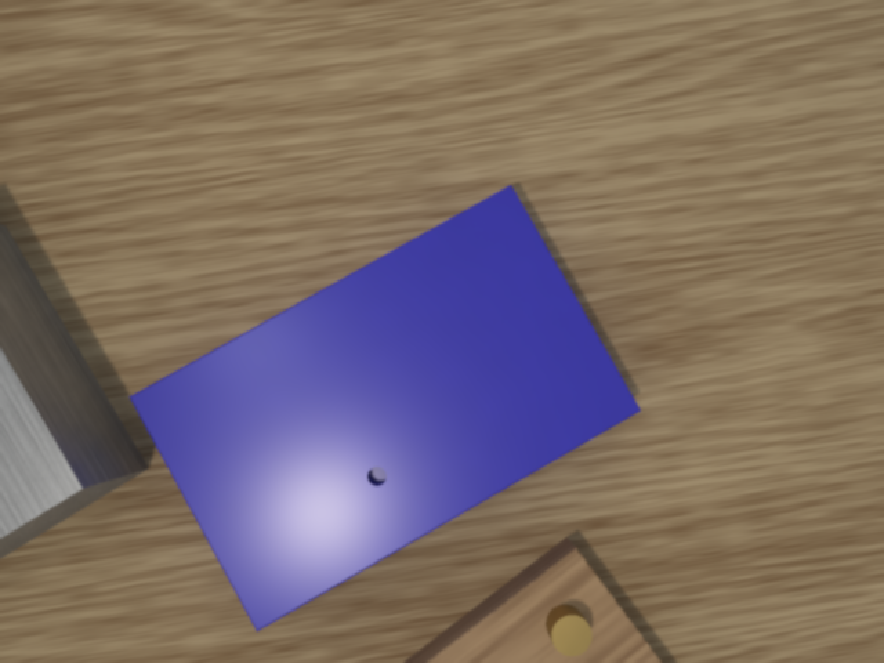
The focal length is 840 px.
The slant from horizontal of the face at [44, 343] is 90°.
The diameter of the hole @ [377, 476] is 0.2 inches.
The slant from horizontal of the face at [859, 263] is 0°.
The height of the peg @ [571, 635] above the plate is 0.5 inches.
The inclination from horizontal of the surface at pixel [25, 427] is 0°.
